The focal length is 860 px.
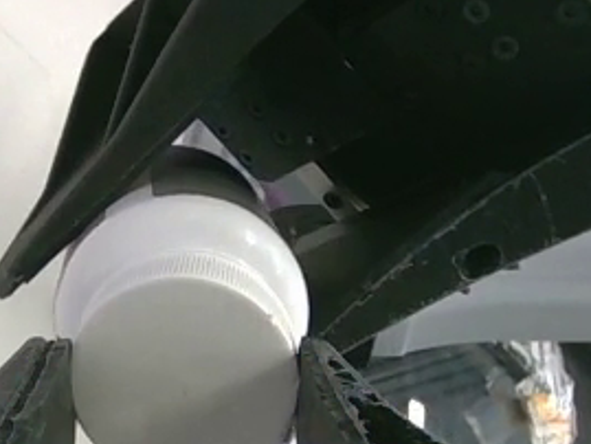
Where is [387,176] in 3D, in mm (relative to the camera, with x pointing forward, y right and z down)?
(222, 23, -11)

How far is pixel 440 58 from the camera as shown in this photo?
19.2cm

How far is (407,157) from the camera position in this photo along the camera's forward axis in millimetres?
214

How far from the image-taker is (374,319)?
0.193 m

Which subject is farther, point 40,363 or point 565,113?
point 565,113

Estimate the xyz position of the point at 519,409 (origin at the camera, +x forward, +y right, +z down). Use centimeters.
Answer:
(84.8, 21.2, 18.0)

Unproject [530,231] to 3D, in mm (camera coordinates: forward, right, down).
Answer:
(188, 49, 2)

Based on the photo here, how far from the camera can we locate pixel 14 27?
0.515 metres

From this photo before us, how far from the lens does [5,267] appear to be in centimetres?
17.7

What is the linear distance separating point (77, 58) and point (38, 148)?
86 millimetres

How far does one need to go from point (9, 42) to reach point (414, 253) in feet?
1.284

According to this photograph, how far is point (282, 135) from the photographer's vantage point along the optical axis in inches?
8.75

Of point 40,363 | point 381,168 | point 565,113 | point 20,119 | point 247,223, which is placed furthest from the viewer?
point 20,119

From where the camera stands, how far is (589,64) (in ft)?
0.595

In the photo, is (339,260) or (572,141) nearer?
(572,141)

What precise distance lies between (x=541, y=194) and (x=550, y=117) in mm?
18

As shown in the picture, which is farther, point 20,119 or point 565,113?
point 20,119

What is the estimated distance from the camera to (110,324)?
0.138m

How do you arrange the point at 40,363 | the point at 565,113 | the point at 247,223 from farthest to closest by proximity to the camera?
the point at 565,113, the point at 247,223, the point at 40,363

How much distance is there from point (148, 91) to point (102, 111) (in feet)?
0.131

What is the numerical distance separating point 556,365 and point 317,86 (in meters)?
0.754

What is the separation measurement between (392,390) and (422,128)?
513mm

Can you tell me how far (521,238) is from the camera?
189 millimetres
